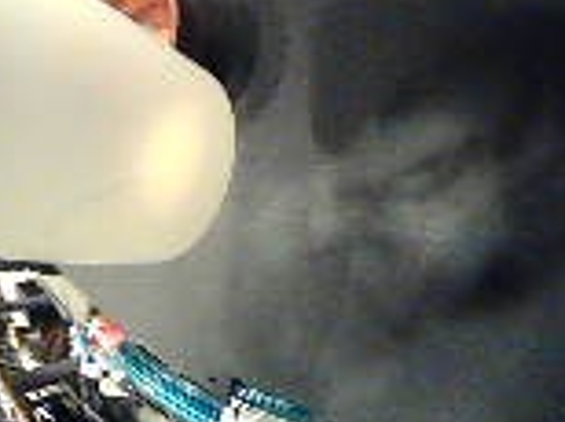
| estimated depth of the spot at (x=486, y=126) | 19 cm. |
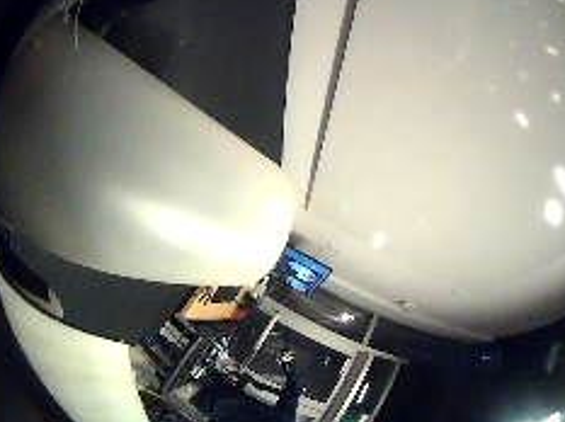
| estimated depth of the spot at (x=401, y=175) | 54 cm. |
